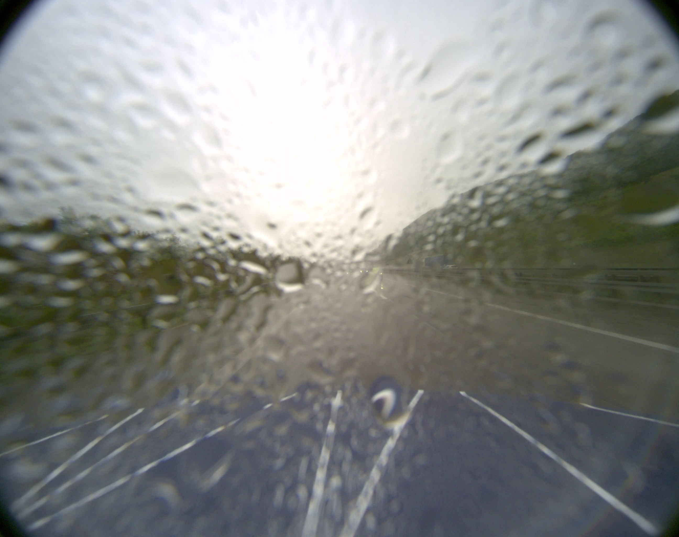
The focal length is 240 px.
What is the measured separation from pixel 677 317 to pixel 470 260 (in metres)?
64.1

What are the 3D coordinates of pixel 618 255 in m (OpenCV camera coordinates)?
(35.41, -2.04, 30.41)

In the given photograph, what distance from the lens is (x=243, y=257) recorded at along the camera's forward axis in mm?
29506

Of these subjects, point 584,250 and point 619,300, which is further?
point 584,250

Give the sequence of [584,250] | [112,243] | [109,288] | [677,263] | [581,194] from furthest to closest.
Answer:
[581,194]
[584,250]
[677,263]
[112,243]
[109,288]

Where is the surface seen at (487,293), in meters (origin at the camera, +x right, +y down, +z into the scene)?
(10.69, 1.61, 17.34)

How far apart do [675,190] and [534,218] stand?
112ft

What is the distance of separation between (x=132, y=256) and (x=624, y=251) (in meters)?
51.5

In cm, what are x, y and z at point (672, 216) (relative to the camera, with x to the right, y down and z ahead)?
(4277, -704, 3075)

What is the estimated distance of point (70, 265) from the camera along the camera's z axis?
10.7m

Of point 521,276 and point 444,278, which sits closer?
point 521,276

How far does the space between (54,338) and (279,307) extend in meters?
6.86

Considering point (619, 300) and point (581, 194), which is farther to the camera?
point (581, 194)

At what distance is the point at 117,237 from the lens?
13.9 meters

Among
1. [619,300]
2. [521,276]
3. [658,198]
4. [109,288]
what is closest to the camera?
[619,300]

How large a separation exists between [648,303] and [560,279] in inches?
164

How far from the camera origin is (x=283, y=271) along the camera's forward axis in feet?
131

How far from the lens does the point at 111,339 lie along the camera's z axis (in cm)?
667

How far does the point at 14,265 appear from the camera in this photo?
8.95 m

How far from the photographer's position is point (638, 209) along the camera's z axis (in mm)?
39253

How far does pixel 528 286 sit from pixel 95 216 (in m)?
25.4

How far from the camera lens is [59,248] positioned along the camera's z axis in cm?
1135

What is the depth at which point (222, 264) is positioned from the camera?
961 inches
